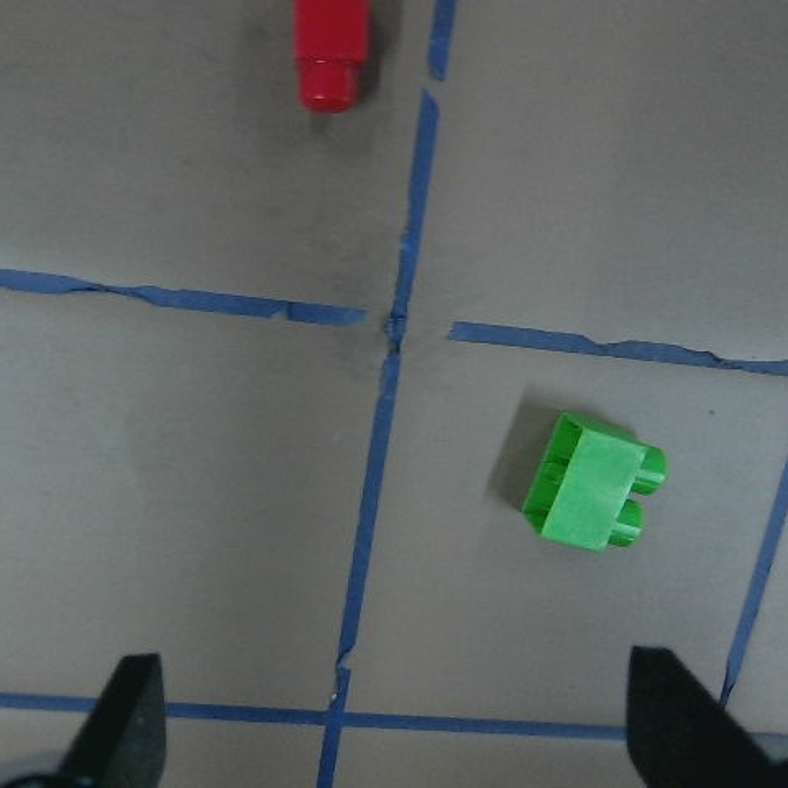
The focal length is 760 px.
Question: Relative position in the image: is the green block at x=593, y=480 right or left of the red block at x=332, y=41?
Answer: right

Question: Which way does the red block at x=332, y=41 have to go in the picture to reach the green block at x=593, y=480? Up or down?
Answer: down

